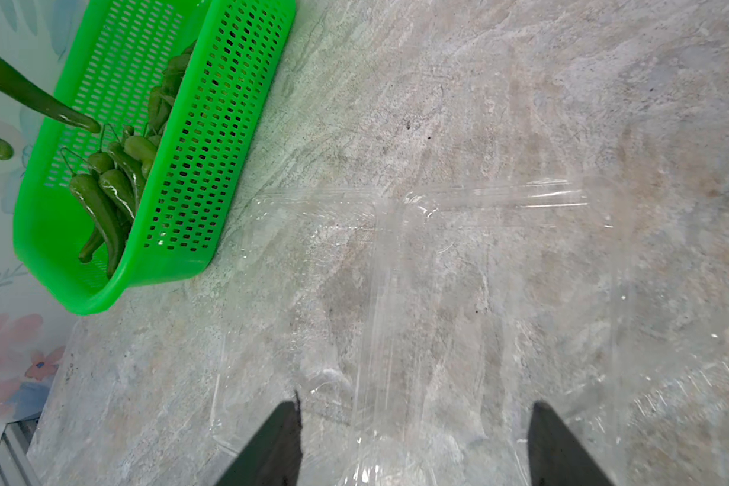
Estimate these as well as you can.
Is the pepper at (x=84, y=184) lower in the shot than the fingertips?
No
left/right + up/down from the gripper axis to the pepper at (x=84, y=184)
315mm to the left; 69mm down
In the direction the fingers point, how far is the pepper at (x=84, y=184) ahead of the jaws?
Around 271mm
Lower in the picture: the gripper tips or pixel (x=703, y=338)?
The gripper tips
